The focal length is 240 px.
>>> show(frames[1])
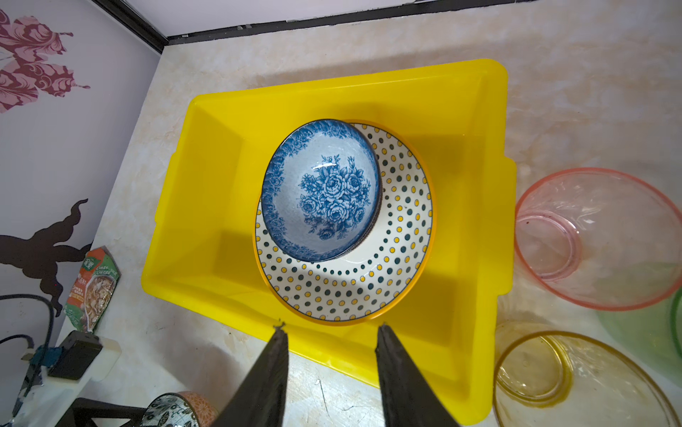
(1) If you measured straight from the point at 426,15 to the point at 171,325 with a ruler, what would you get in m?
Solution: About 0.581 meters.
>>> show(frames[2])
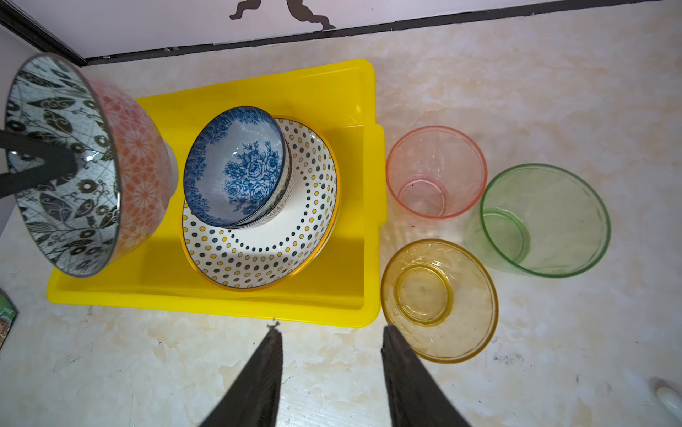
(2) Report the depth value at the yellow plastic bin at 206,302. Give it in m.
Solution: About 0.218 meters.
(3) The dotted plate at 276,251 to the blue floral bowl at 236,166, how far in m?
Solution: About 0.106 meters.
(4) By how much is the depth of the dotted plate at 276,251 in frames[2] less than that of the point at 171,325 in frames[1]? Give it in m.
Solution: 0.108 meters.
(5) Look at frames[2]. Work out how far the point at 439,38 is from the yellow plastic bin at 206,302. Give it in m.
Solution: About 0.440 meters.
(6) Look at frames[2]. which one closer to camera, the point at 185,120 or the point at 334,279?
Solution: The point at 334,279.
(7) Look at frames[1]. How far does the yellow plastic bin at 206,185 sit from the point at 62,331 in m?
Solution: About 0.491 meters.
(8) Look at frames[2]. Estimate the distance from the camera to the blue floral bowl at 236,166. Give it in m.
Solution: About 0.287 meters.
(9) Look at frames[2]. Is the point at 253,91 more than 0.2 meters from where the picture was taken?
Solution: Yes.
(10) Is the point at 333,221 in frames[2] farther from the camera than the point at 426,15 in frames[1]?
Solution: No.
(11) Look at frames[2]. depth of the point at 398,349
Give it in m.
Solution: About 0.078 meters.
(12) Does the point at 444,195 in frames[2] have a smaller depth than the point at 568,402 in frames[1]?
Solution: No.
